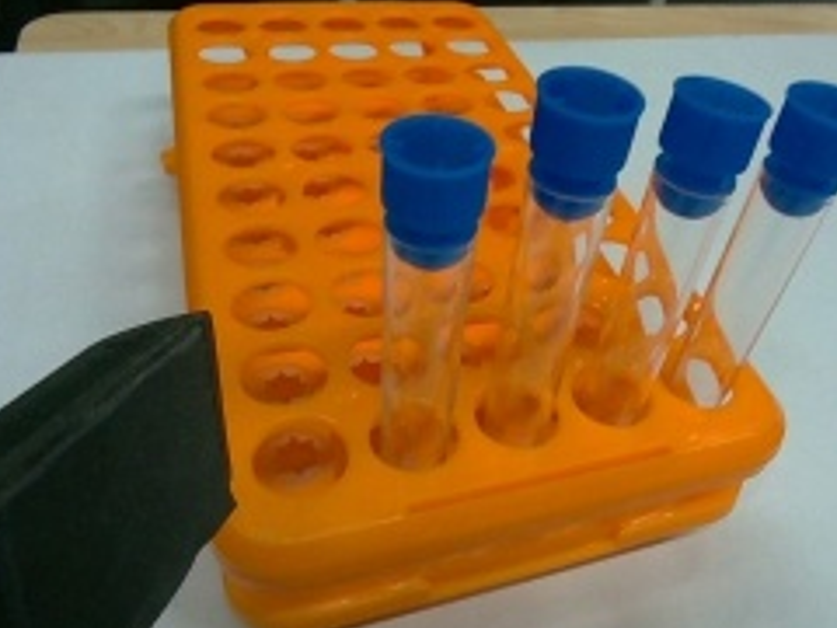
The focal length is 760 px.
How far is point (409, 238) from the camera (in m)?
0.112
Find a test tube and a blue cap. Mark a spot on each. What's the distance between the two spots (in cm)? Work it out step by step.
Test tube: pixel (587, 113), depth ≈ 11.3 cm
Blue cap: pixel (437, 148), depth ≈ 10.9 cm
Offset in the image plane ≈ 2.3 cm
Depth offset = 11.3 - 10.9 = 0.4 cm
Distance = √(offset in the image plane² + depth offset²) = √(2.3² + 0.4²) = 2.3 cm
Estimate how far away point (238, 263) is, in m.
0.188
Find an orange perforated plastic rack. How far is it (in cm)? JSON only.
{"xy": [357, 542], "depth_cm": 13.9}
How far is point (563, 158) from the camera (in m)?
0.112
